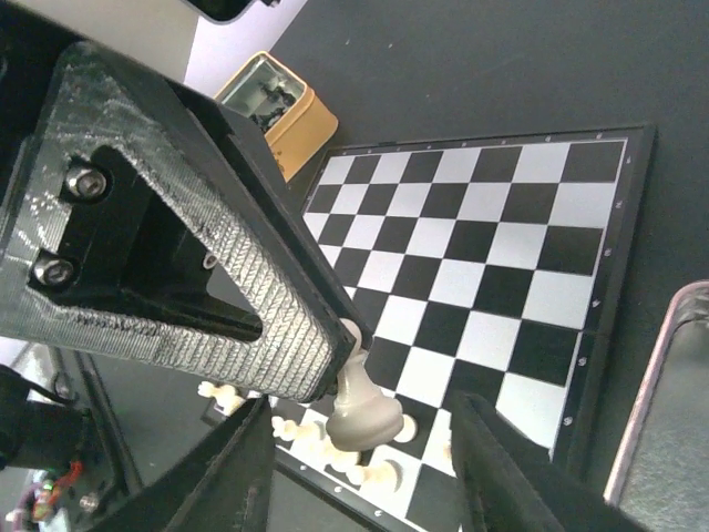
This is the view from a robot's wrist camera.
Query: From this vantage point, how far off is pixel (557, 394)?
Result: around 224 millimeters
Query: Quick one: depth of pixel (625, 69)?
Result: around 306 millimeters
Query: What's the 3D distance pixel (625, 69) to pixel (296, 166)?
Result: around 308 millimeters
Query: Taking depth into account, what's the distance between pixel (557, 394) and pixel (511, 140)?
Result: around 183 millimeters
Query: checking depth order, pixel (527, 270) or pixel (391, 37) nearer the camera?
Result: pixel (527, 270)
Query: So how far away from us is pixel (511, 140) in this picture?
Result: around 315 millimeters
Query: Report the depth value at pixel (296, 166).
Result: around 475 millimeters
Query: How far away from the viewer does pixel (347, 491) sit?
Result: around 264 millimeters
